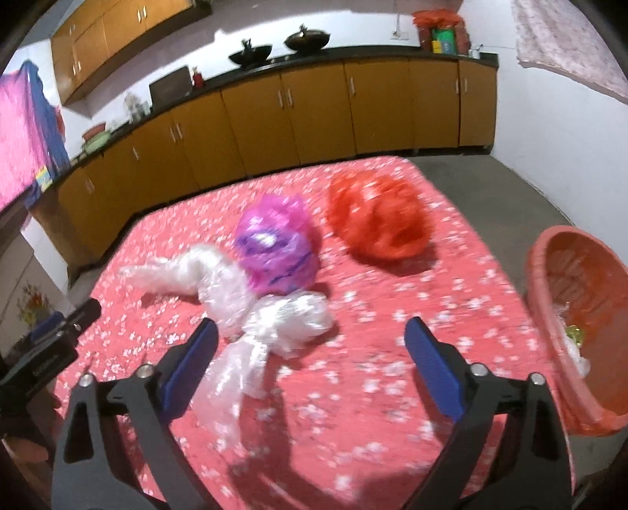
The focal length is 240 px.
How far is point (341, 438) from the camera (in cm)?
11.3
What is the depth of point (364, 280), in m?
0.201
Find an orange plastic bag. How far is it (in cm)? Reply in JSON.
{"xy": [378, 215], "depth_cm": 17.7}
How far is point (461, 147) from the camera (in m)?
1.487
